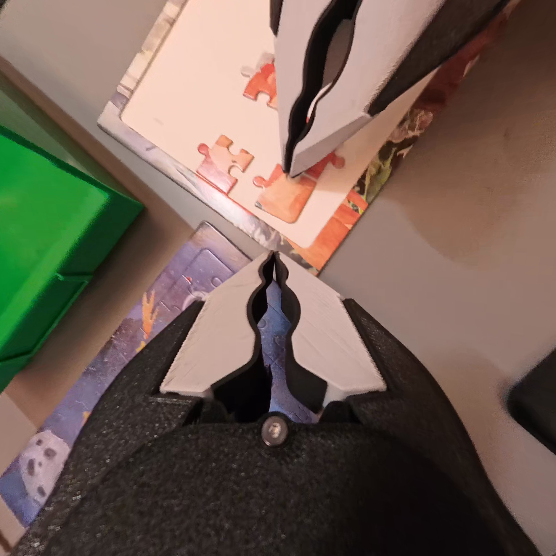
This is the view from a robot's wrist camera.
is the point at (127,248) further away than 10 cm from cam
yes
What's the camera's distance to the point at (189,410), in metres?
0.059 m or so.
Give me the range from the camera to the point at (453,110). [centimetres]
Roughly 15.0 cm from the viewpoint.
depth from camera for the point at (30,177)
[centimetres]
I'd estimate 20.6 cm.
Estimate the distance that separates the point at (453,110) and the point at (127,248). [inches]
The distance is about 9.8 in.
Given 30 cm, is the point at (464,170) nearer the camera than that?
yes
